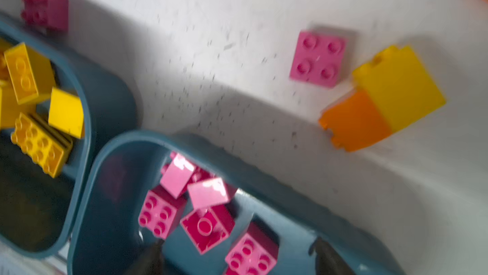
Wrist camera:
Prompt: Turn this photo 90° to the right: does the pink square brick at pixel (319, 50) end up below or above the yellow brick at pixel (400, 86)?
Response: above

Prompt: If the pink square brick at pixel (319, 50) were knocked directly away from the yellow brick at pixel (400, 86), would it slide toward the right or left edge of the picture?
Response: left

